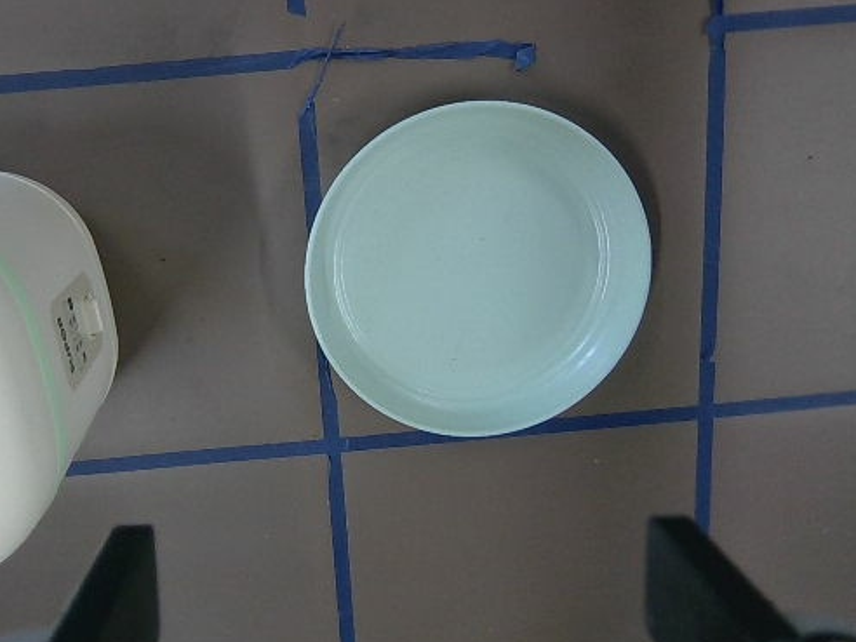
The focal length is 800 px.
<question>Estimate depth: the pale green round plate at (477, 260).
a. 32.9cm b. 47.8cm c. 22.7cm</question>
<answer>b</answer>
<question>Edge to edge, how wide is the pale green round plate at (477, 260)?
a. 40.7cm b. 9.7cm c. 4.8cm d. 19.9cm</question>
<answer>d</answer>
